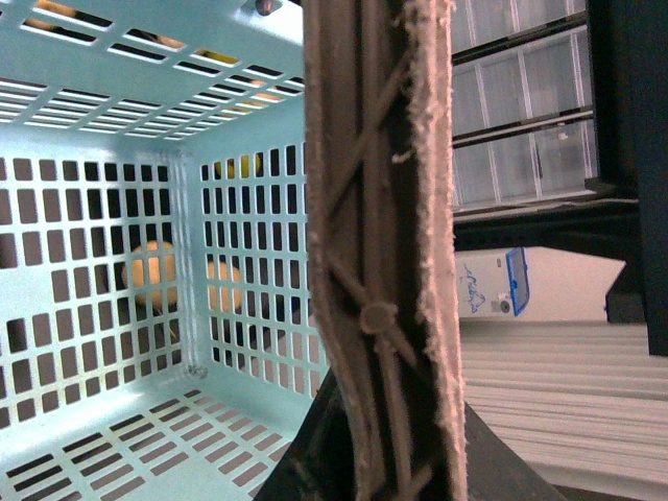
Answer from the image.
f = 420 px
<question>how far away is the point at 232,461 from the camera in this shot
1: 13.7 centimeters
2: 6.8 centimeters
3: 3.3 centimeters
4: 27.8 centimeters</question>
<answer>4</answer>
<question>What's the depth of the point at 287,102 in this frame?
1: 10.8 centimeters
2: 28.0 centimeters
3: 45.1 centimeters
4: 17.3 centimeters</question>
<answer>2</answer>
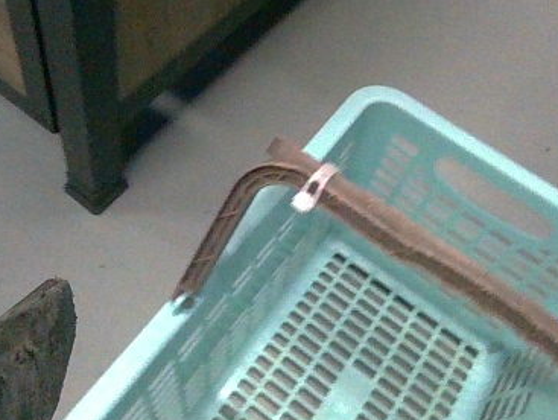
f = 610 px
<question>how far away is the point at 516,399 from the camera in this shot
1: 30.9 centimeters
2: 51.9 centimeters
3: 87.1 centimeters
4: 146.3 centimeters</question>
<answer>2</answer>
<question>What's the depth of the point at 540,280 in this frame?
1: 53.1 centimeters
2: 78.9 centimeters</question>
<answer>1</answer>
